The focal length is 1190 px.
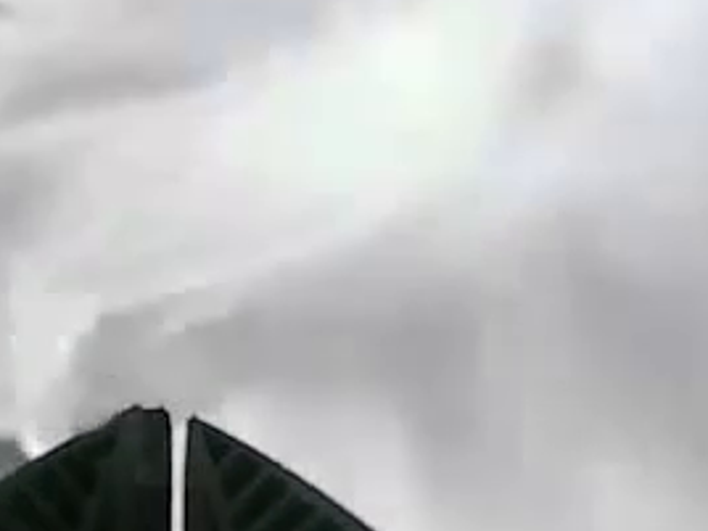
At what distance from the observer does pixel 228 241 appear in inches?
6.18

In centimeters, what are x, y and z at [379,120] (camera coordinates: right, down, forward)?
(0.3, -1.8, 14.5)

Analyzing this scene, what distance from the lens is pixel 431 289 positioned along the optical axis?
0.525ft

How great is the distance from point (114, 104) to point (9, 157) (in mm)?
17

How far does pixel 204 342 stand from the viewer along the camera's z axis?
16.8 centimetres

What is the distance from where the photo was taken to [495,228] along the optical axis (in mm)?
154

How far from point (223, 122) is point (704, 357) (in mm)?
72

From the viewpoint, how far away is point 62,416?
0.585 ft

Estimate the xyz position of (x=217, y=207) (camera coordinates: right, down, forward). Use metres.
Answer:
(-0.018, -0.008, 0.154)

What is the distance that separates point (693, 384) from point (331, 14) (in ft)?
0.240

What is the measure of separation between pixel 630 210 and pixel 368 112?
35mm

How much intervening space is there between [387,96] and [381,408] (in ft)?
0.169

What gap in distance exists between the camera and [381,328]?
0.165 meters

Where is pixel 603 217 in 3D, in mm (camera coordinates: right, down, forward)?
(31, -6, 152)

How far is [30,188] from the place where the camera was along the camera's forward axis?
0.153 m

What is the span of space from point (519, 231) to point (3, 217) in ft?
0.222

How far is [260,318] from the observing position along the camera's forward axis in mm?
165

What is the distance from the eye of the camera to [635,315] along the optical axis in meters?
0.161
